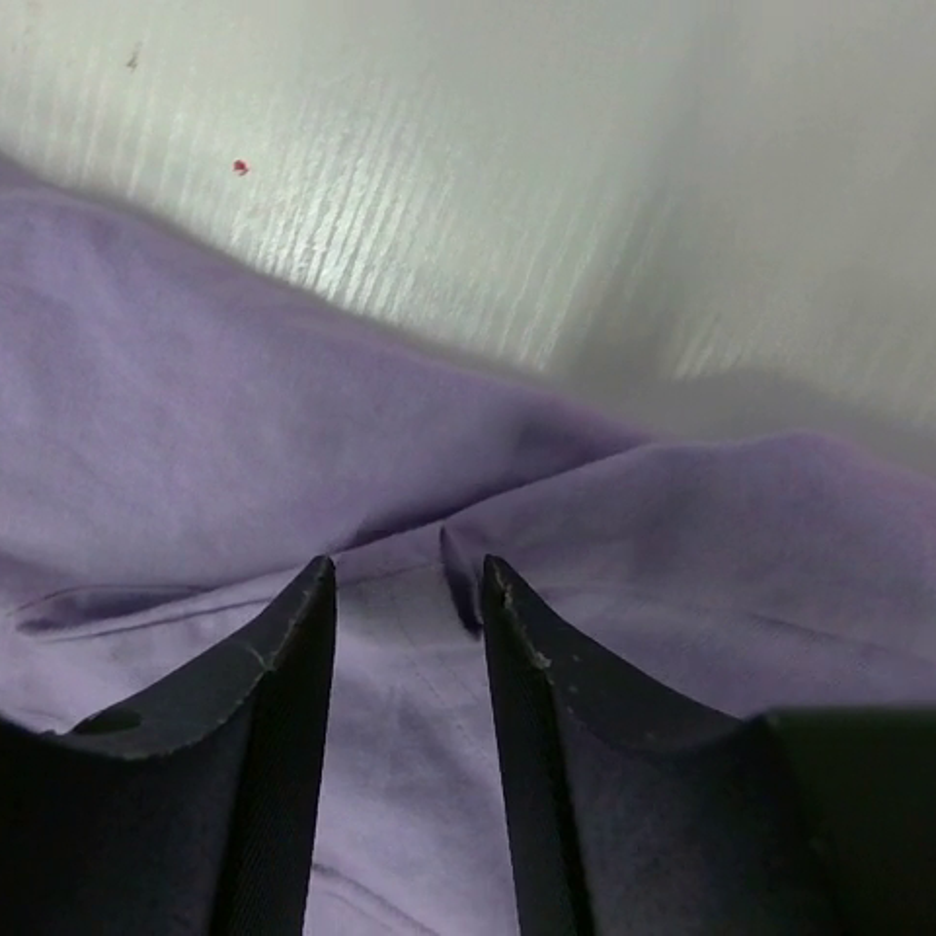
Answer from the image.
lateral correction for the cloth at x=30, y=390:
Left by 8.1 centimetres.
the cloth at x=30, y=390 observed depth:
16.3 centimetres.
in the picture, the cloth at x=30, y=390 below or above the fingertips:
Above.
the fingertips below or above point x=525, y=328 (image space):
Below.
